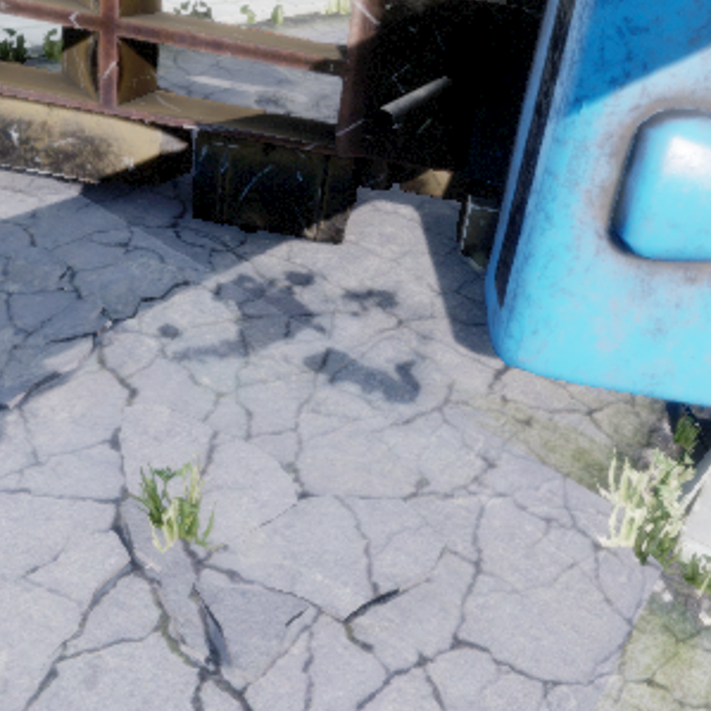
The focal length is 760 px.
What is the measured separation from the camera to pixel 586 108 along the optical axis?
3.96 metres

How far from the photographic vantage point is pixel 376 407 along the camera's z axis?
17.3 feet

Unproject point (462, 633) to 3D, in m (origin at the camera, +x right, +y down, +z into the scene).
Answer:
(0.57, 1.41, 4.01)

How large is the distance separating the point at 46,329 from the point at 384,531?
2.84 metres

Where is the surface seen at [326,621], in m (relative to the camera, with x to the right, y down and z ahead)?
(-0.12, 1.32, 3.99)

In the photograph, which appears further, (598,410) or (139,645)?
(598,410)

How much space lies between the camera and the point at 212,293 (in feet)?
20.0

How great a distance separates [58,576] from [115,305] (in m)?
2.34

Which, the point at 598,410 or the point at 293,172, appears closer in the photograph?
the point at 598,410

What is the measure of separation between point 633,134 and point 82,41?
4851 mm

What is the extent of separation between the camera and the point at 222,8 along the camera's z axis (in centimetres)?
1243

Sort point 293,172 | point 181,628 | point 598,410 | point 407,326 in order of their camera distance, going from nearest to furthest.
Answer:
point 181,628 < point 598,410 < point 407,326 < point 293,172

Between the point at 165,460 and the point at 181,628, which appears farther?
the point at 165,460

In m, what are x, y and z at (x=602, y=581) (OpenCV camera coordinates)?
(1.42, 1.27, 4.33)

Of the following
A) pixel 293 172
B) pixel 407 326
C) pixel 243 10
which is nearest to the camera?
pixel 407 326

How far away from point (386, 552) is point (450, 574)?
1.24 ft

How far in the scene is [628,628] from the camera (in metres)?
4.12

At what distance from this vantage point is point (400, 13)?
5802 mm

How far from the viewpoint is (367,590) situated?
13.4 ft

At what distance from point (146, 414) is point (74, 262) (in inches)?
76.2

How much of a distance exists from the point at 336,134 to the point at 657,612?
13.9 feet

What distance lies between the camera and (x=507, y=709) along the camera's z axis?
3.72m

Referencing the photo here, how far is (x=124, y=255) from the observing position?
20.9 feet
